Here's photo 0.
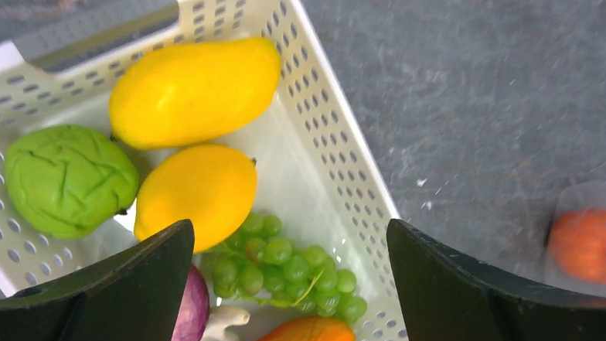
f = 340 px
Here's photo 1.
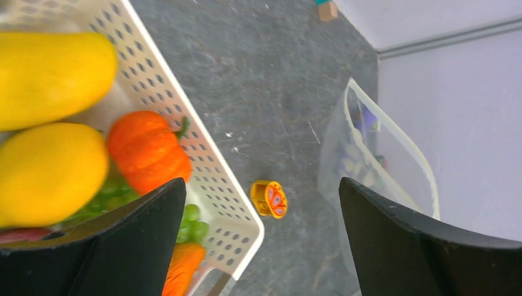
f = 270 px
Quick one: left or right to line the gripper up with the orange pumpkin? Left
